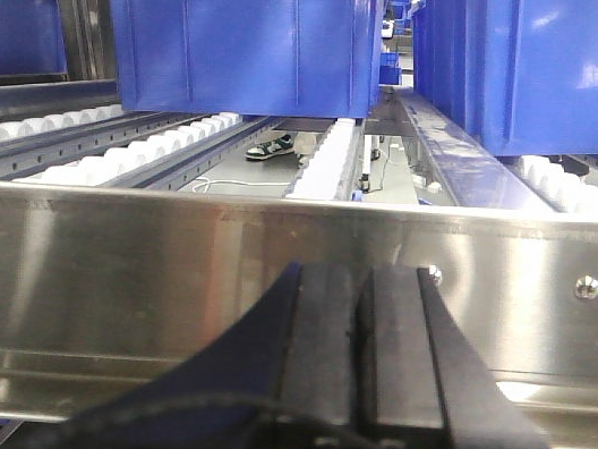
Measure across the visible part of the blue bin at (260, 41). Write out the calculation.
True size ≈ 33.0 cm
Edges: (115, 35), (380, 46)
Apparent size = √((380 - 115)² + (46 - 35)²) = 265 px
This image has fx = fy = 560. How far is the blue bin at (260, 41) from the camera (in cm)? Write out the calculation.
Depth = focal length × true size / apparent size = 560 × 33.0 / 265 = 69.7 cm
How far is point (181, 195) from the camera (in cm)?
20.7
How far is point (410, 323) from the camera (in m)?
0.09
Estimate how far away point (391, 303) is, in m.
0.10
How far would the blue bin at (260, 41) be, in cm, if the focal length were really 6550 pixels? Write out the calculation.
Depth = focal length × true size / apparent size = 6550 × 33.0 / 265 = 815.7 cm
